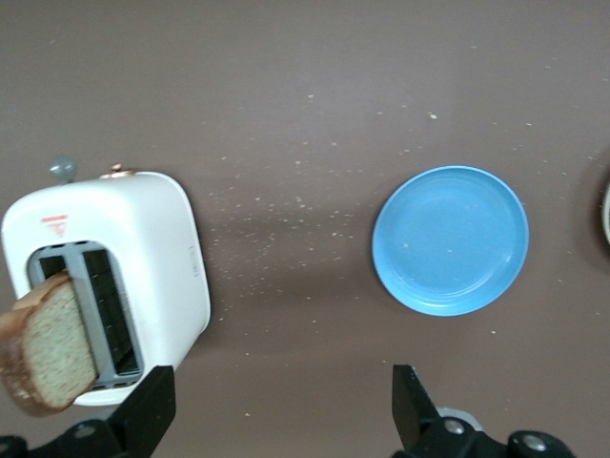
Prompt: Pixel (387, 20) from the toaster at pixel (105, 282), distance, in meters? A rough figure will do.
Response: ~0.43 m

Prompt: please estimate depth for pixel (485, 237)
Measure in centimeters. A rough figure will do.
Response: ~48 cm

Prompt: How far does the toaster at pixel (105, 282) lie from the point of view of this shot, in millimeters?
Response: ~364 mm

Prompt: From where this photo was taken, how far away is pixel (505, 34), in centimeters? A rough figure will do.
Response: ~44 cm

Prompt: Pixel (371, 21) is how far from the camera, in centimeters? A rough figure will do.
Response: ~44 cm

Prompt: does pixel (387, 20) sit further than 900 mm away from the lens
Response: no

